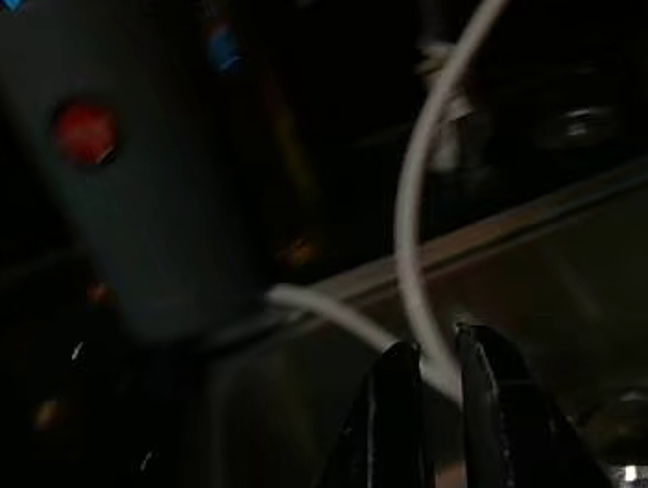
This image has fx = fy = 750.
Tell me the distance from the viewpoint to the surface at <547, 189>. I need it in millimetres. About 586 mm
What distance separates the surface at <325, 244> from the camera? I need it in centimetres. About 60.4 cm
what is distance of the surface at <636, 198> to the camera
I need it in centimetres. About 56.3 cm
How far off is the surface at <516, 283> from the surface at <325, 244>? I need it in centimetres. About 15.4 cm
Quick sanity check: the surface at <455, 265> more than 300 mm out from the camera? Yes
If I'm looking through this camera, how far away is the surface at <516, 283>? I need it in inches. About 22.2 in
